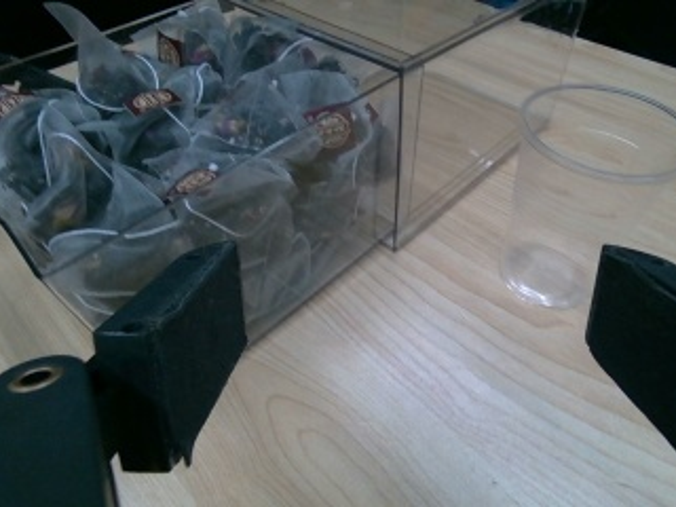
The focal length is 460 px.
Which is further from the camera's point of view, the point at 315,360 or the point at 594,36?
the point at 594,36

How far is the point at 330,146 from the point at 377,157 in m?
0.03

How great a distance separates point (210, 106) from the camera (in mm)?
216

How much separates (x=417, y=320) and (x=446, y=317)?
0.01 metres

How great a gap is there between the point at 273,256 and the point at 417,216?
9.6 cm

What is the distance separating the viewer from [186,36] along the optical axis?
0.23m

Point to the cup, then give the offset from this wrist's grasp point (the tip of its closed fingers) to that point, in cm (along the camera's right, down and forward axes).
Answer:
(594, 191), offset (7.8, -3.2, 5.3)

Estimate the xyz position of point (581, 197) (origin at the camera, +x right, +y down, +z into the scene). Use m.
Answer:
(0.095, -0.022, 0.170)

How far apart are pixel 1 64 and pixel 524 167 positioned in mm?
353

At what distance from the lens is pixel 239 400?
0.682ft

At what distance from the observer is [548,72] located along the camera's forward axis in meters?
0.29

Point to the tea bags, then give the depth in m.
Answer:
(172, 142), 0.197 m

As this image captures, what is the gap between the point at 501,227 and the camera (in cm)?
27.1

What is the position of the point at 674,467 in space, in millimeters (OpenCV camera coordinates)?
(138, 88, 175)

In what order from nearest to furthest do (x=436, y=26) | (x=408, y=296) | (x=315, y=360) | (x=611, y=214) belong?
(x=611, y=214), (x=315, y=360), (x=408, y=296), (x=436, y=26)

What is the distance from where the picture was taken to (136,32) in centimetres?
24.5

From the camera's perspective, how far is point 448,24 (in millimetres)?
364

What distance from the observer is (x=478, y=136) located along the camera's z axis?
26.6cm

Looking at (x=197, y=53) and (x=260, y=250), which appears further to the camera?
(x=197, y=53)
